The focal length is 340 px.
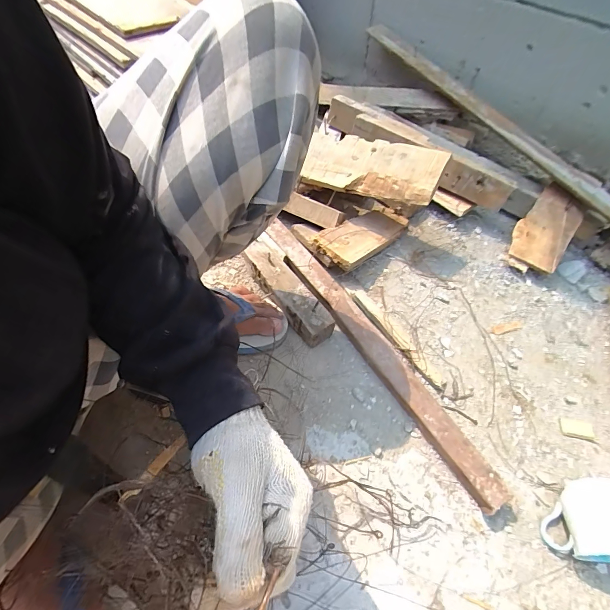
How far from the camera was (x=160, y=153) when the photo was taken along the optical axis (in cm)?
27.3

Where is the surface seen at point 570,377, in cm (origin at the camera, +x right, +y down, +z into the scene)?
(39.7, 10.9, 51.4)

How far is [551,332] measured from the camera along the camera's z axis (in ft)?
1.817

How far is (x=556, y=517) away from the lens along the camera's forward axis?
406 millimetres

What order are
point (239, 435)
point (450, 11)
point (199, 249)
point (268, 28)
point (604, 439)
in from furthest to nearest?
1. point (450, 11)
2. point (604, 439)
3. point (199, 249)
4. point (268, 28)
5. point (239, 435)

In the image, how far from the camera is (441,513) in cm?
41.2

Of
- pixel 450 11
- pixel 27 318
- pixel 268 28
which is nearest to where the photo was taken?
pixel 27 318

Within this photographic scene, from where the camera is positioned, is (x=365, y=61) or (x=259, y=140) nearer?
(x=259, y=140)

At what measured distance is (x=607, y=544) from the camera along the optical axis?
13.94 inches

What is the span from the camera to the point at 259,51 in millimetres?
258

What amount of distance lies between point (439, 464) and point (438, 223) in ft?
1.470

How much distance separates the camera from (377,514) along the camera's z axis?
1.339 ft

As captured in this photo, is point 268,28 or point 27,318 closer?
point 27,318

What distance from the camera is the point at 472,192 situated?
0.631 meters

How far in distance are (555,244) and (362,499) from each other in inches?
20.87

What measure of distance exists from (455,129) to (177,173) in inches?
25.70

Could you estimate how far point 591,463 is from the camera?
448 mm

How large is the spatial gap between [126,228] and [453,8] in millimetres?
715

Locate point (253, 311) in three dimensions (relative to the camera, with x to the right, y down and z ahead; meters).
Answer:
(-0.078, 0.009, 0.518)

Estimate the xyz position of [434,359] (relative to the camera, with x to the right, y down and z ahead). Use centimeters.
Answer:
(19.7, 8.2, 52.4)

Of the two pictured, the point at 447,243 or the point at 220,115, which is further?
the point at 447,243

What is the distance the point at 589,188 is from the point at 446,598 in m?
0.647

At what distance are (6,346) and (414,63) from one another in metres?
0.841
